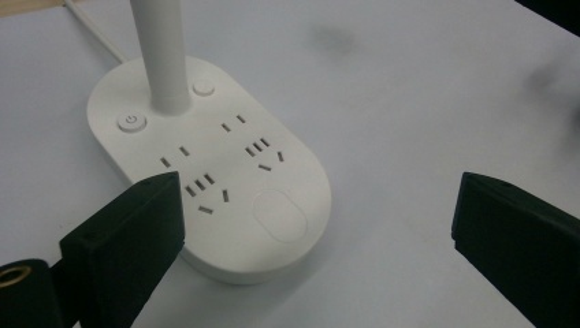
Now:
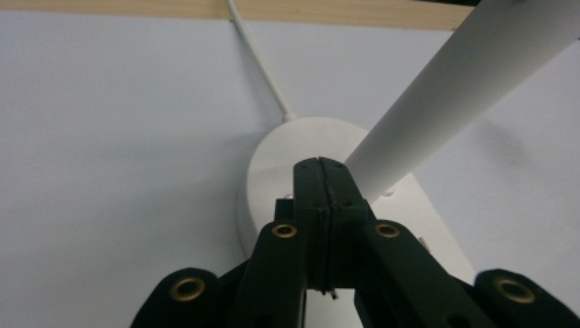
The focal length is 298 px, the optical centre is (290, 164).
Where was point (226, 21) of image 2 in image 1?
[59, 7]
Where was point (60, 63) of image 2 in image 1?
out of view
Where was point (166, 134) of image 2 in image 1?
[26, 110]
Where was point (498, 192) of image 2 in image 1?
[332, 76]
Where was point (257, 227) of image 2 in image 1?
[101, 140]
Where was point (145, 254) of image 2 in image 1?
[33, 194]
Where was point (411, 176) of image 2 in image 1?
[228, 78]
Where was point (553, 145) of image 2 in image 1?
[381, 29]
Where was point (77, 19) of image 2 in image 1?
out of view
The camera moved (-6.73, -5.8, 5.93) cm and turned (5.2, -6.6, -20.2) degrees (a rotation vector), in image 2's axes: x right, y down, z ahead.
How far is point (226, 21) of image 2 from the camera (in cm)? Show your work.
Match in image 1: (59, 7)
Lens distortion: small
Without the rotation = (59, 7) rotated by (-5.2, 6.6, 20.2) degrees = (173, -7)
Parallax in x = 173 - 226 = -53 px
Pixels from centre = 173 - 290 = -117 px
Depth = (focal length × move right - pixels from centre × move ahead) / parallax = (298 × (-6.73) - (-117) × 5.93) / (-53) = (-2005.54 - (-693.81)) / (-53) = -1311.73 / (-53) = 24.7 cm
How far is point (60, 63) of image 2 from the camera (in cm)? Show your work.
Match in image 1: out of view, so can't triangulate
Estimated depth ≈ 17.4 cm
